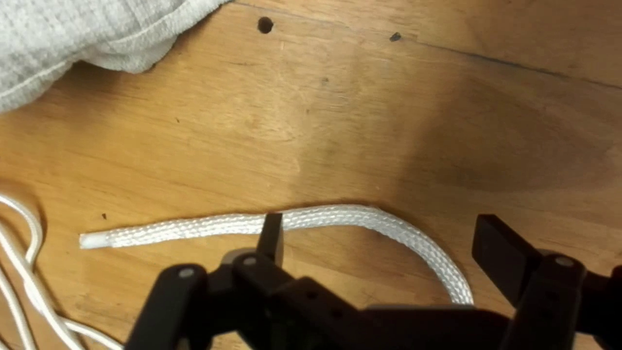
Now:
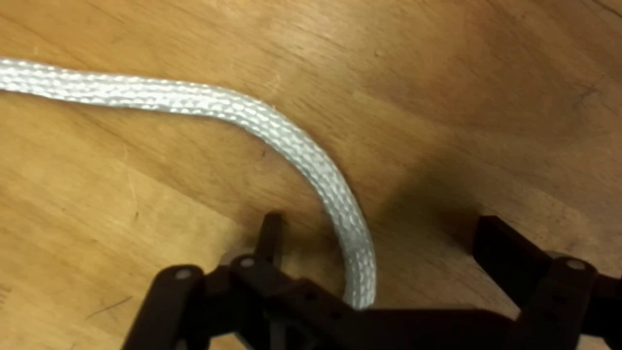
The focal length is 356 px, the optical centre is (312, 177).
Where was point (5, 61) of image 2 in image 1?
[216, 219]
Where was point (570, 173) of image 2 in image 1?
[607, 205]
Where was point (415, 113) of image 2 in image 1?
[477, 188]
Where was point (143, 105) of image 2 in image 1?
[299, 226]
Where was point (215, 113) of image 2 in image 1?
[344, 221]
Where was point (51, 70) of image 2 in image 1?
[243, 218]
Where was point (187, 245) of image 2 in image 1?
hidden
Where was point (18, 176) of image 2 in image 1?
hidden
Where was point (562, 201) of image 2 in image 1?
[605, 225]
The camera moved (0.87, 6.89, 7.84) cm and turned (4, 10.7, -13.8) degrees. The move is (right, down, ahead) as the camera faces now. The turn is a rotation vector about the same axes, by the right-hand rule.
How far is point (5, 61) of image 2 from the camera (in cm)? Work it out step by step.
In image 1: (216, 219)
Lens distortion: small
Corrected for the turn = (216, 219) rotated by (-4, -10.7, 13.8) degrees = (128, 214)
Shift in y = 214 - 61 = 153 px
Pixels from centre = 214 - 177 = 37 px
Depth = (focal length * move down - pixels from centre * move ahead) / shift = (356 * 6.89 - 37 * 7.84) / 153 = (2452.84 - 290.08) / 153 = 2162.76 / 153 = 14.1 cm
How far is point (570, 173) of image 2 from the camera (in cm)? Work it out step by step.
In image 1: (607, 205)
Lens distortion: small
Corrected for the turn = (607, 205) rotated by (-4, -10.7, 13.8) degrees = (497, 280)
Shift in y = 280 - 173 = 107 px
Pixels from centre = 280 - 177 = 103 px
Depth = (focal length * move down - pixels from centre * move ahead) / shift = (356 * 6.89 - 103 * 7.84) / 107 = (2452.84 - 807.52) / 107 = 1645.32 / 107 = 15.4 cm
